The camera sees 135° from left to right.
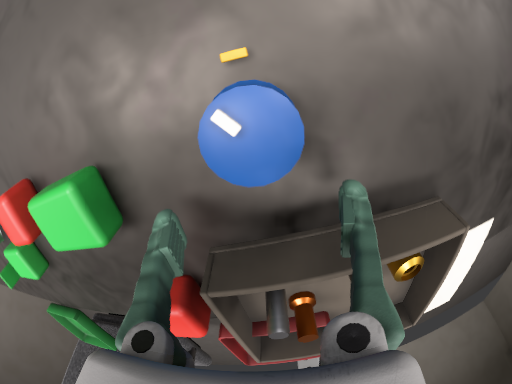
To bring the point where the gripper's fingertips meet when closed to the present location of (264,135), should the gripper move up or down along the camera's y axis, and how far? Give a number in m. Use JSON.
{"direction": "up", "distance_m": 0.040}

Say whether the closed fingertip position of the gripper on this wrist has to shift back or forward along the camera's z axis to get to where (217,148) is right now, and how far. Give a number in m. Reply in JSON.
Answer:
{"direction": "back", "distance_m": 0.034}

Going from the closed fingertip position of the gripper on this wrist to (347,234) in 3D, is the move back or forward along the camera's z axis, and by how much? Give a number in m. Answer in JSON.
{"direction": "back", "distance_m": 0.042}

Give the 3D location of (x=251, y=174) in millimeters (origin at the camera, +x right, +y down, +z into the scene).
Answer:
(-2, -9, 108)

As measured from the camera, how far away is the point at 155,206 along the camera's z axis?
0.16 metres

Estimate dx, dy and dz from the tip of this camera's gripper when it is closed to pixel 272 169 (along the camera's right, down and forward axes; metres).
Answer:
(0.007, -0.025, -0.028)

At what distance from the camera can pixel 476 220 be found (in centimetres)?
17.8

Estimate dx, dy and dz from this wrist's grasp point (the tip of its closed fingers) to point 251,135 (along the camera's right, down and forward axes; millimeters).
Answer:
(-3, -40, -37)

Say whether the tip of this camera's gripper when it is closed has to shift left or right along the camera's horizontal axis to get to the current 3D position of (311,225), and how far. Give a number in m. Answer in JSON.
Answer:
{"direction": "right", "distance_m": 0.044}

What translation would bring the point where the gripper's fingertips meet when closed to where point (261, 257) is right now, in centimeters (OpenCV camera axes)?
(0.3, 3.4, 2.1)

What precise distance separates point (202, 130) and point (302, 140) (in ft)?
0.16

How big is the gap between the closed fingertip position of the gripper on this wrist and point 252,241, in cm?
4.7

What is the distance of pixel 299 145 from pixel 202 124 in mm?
48

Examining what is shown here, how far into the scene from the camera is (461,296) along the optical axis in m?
1.89

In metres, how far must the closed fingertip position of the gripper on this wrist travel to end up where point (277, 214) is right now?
0.04

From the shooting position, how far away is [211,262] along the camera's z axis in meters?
0.16

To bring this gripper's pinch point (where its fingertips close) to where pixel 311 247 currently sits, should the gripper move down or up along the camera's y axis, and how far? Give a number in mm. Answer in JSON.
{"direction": "down", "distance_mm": 27}

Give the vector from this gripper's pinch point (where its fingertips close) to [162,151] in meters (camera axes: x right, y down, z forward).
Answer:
(-0.066, -0.042, 0.005)

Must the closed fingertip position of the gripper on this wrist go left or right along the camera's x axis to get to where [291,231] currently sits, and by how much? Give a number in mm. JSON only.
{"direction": "right", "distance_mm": 28}

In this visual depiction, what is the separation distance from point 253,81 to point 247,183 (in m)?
0.06
